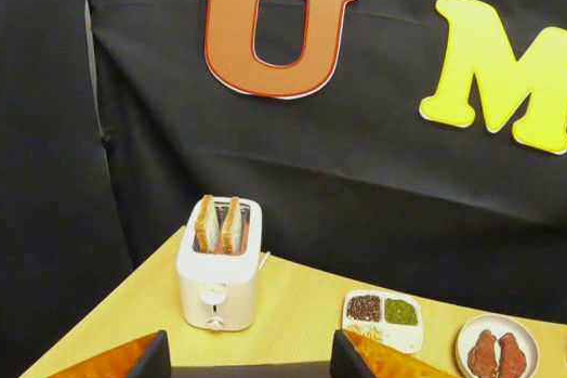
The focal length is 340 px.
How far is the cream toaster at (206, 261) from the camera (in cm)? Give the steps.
True size ~ 11.2 cm
Opposite edges: (177, 256), (259, 270)
Apparent size = sqrt((259 - 177)**2 + (270 - 256)**2) = 83 px
Distance from the camera = focal length * true size / apparent size = 340 * 11.2 / 83 = 45.9 cm
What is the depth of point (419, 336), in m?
0.482
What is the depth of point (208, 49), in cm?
62.7
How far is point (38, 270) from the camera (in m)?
0.729
